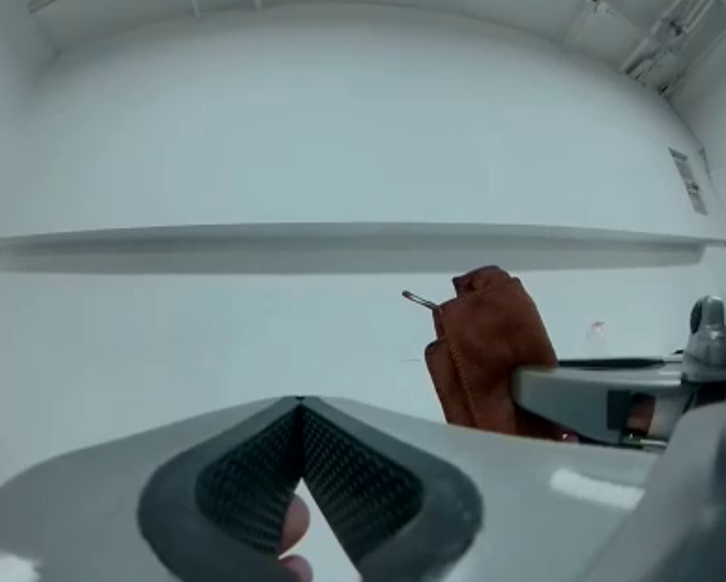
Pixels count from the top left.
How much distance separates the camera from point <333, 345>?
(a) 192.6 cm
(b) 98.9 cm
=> b
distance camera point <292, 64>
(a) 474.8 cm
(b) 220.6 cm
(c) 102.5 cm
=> c
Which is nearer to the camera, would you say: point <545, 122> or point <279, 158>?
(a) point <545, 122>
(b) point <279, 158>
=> b
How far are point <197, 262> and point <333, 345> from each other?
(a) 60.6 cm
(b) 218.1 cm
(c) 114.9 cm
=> a
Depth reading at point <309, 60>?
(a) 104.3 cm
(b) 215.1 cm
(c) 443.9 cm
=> a
